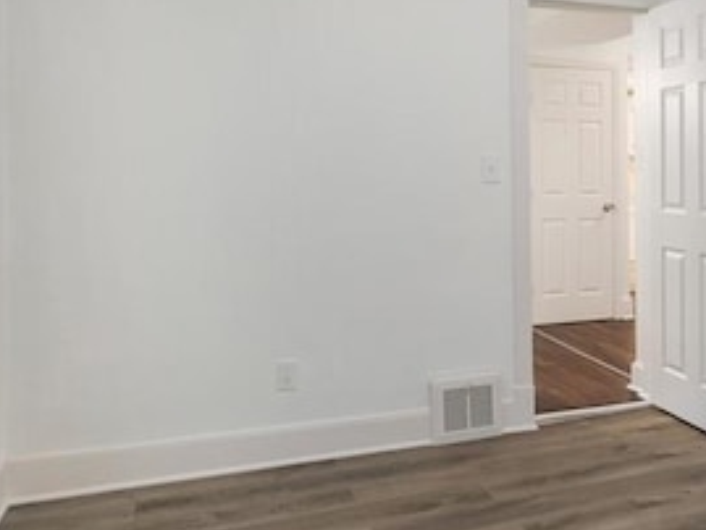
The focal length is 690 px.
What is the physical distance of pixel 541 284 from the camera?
5.55 m

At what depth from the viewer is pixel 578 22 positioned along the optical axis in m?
4.73

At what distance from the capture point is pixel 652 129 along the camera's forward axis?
10.8 feet

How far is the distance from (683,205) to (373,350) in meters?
1.62

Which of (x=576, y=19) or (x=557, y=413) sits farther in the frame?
(x=576, y=19)

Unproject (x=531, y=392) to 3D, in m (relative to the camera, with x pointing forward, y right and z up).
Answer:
(3.34, 0.88, -0.60)

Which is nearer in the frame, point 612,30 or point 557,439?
point 557,439

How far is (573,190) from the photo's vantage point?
5548 millimetres

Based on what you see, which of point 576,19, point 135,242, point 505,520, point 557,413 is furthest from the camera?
point 576,19

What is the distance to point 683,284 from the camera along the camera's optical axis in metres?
3.19

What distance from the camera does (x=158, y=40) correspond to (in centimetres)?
291

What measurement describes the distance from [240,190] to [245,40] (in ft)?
2.07

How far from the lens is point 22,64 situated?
2.85 metres

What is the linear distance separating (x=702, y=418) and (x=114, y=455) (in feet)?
8.34

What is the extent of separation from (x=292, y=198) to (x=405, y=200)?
19.8 inches

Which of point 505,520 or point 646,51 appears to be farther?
point 646,51

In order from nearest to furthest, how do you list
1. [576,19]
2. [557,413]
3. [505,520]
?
[505,520] < [557,413] < [576,19]

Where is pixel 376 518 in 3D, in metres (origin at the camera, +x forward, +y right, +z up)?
(2.66, 0.12, -0.89)

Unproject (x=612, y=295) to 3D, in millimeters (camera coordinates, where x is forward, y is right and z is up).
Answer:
(5667, 2227, -255)

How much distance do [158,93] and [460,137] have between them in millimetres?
1305

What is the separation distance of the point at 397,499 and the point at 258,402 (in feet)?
2.45

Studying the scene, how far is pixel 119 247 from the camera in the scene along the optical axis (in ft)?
9.83

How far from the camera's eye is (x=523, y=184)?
3264mm
